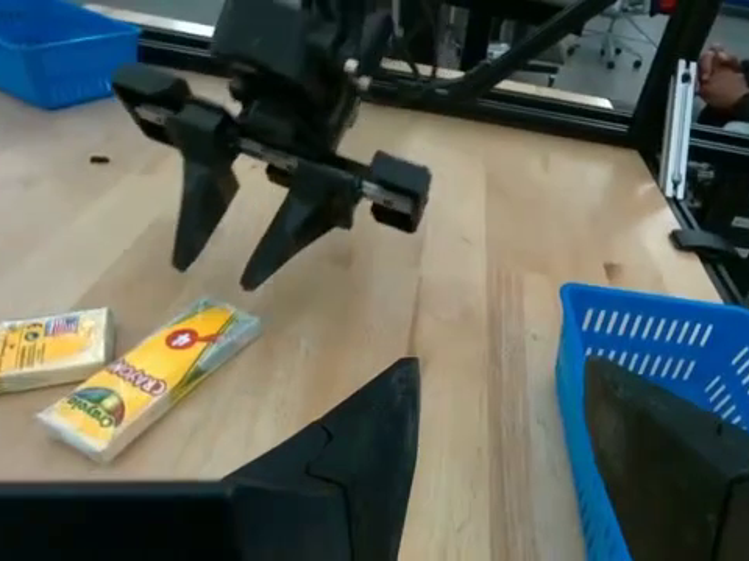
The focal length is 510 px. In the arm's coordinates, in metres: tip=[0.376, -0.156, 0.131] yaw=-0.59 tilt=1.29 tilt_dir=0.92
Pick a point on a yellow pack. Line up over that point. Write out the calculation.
Yellow pack: at (99, 418)
Spot straight below the gripper: below the image
Gap right in the image ≈ -0.138 m
Gap up in the image ≈ 0.058 m
Image right, in the arm's axes = (cos(yaw), sin(yaw)) = (cos(-0.59), sin(-0.59)) = (0.831, -0.556)
Image up, in the arm's axes = (-sin(yaw), cos(yaw)) = (0.556, 0.831)
Move = gap right × image right + gap up × image up = -0.138 × (0.831, -0.556) + 0.058 × (0.556, 0.831) = (-0.082, 0.125) m
New position = tip + move = (0.376, -0.156) + (-0.082, 0.125) = (0.294, -0.031) m
Distance to move = √((-0.082)² + 0.125²) = 0.149 m
Lined up before moving (within 0.02 m)? 0.149 ≥ 0.02, so no
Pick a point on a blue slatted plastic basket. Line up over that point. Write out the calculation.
Blue slatted plastic basket: at (695, 345)
Spot straight below the gripper: below the image
Gap right in the image ≈ 0.146 m
Gap up in the image ≈ 0.132 m
Image right, in the arm's axes = (cos(yaw), sin(yaw)) = (cos(-0.59), sin(-0.59)) = (0.831, -0.556)
Image up, in the arm's axes = (-sin(yaw), cos(yaw)) = (0.556, 0.831)
Move = gap right × image right + gap up × image up = 0.146 × (0.831, -0.556) + 0.132 × (0.556, 0.831) = (0.195, 0.029) m
New position = tip + move = (0.376, -0.156) + (0.195, 0.029) = (0.571, -0.127) m
Distance to move = √(0.195² + 0.029²) = 0.197 m
Lined up before moving (within 0.02 m)? 0.197 ≥ 0.02, so no
